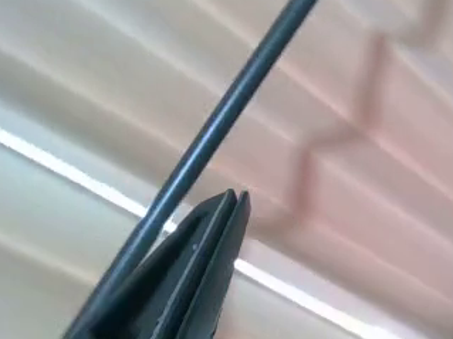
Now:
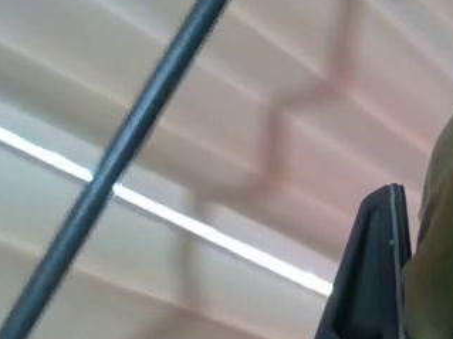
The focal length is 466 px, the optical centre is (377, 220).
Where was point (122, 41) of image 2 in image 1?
[174, 88]
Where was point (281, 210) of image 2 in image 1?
[307, 245]
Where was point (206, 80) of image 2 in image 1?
[246, 123]
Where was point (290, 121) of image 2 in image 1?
[319, 161]
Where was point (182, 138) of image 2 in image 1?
[220, 175]
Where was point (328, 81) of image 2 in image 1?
[356, 126]
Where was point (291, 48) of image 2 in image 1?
[324, 96]
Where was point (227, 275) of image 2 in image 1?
[255, 306]
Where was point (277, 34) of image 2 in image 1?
[312, 83]
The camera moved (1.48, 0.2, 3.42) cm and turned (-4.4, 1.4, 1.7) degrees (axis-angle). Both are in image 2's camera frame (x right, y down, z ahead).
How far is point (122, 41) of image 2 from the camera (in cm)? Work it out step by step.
Same point in image 1: (174, 88)
Lens distortion: small
With the camera's turn undone = (174, 88) rotated by (4.4, -1.4, -1.7) degrees = (150, 53)
Shift in x = 150 − 122 = 28 px
Pixels from centre = 150 − 377 = -227 px
Depth = (focal length × move right − pixels from centre × move ahead) ÷ shift = (466 × 1.48 − (-227) × 3.42) ÷ 28 = (689.68 − (-776.34)) ÷ 28 = 1466.02 ÷ 28 = 52.4 cm
